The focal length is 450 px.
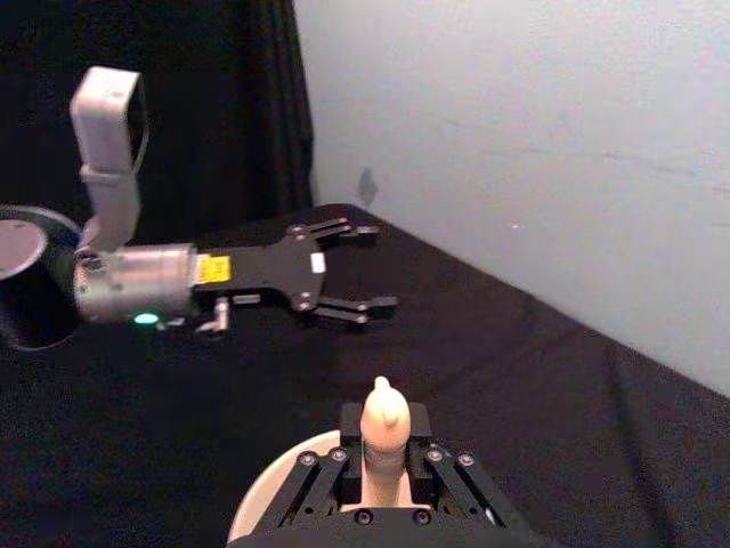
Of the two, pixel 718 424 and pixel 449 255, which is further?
pixel 449 255

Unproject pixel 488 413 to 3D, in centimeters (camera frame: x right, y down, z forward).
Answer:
(10.5, 11.6, 37.3)

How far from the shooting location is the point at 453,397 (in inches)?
15.40

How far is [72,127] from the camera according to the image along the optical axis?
758 mm

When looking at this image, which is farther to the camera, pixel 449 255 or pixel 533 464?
pixel 449 255

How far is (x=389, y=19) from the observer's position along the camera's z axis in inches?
24.17

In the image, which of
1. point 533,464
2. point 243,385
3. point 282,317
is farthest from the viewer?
point 282,317

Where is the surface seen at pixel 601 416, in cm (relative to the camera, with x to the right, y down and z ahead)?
(19.4, 11.5, 36.1)

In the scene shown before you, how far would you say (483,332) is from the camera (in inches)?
18.56

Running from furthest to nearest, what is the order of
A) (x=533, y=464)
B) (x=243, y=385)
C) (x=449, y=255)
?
(x=449, y=255), (x=243, y=385), (x=533, y=464)

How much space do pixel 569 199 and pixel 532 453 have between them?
0.852 ft

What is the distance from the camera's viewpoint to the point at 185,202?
90.1cm

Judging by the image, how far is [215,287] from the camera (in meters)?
0.322

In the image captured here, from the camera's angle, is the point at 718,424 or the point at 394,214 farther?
the point at 394,214

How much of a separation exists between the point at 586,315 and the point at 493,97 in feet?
0.860

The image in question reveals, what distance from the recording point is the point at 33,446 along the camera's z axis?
351 millimetres

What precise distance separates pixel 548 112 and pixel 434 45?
190 millimetres

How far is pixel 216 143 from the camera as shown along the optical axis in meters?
0.891

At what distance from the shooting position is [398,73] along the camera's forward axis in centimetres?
63.1

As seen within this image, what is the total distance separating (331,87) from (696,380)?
2.249 feet

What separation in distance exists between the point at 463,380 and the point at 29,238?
0.356m

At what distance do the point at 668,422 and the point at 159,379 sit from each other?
44.3 cm

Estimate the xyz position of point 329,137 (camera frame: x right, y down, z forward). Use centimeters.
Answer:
(-6.4, -26.3, 86.3)
